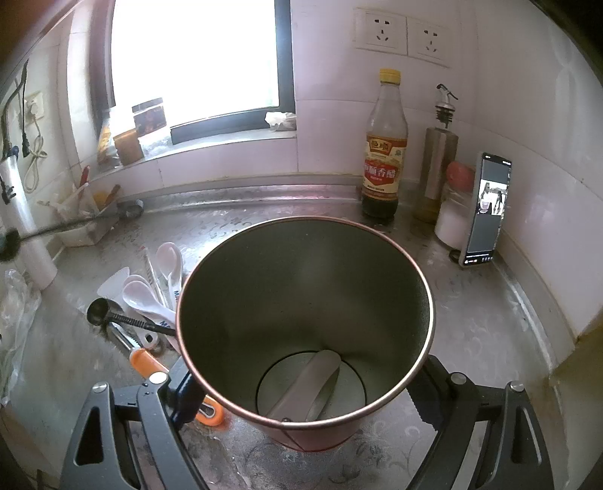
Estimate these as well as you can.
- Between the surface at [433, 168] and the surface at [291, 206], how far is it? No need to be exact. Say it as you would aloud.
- Twenty-six centimetres.
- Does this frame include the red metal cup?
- Yes.
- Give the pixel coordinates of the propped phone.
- [486, 210]
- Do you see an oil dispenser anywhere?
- Yes.
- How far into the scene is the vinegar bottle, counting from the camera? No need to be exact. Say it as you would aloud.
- Thirty centimetres.
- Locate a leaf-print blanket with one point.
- Not in frame.
